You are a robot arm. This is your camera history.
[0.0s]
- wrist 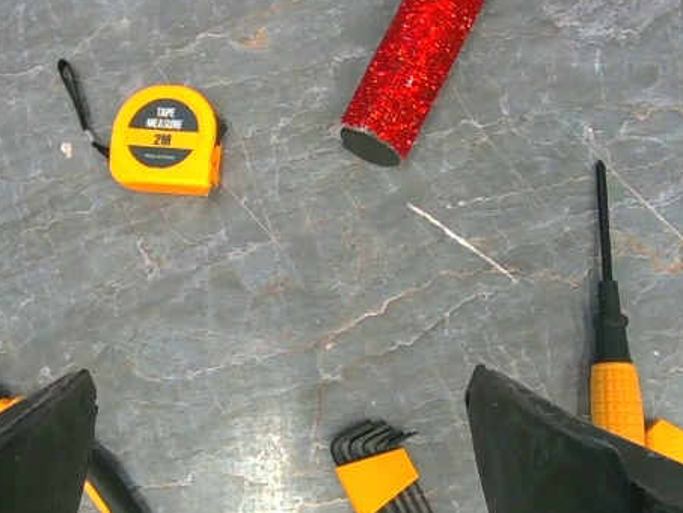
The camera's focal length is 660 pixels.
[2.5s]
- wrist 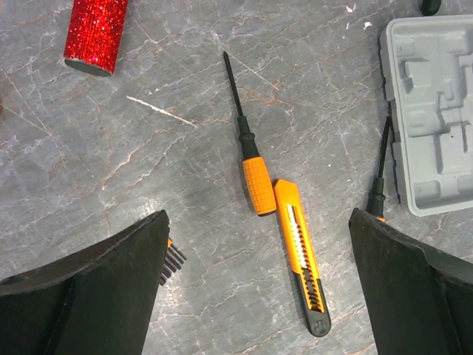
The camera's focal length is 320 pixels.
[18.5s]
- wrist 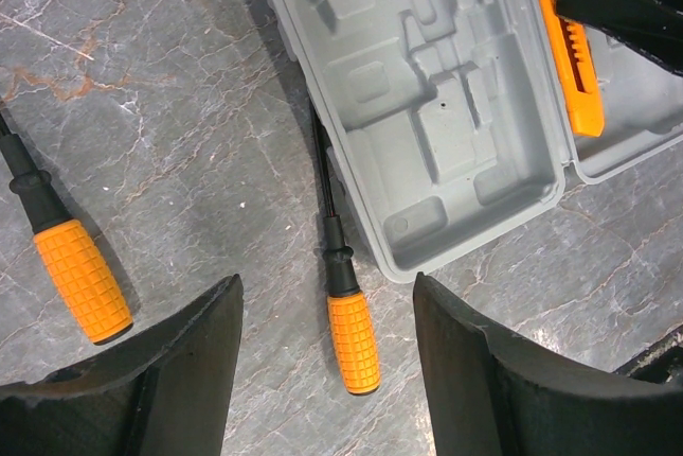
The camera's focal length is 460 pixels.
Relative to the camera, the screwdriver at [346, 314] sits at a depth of 23.4 centimetres.
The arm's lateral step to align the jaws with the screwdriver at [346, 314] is 0.8 centimetres to the right.
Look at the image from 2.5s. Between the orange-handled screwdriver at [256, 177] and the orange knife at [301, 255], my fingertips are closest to the orange-handled screwdriver.
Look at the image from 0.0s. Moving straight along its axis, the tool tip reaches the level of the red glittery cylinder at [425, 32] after 23.6 centimetres.
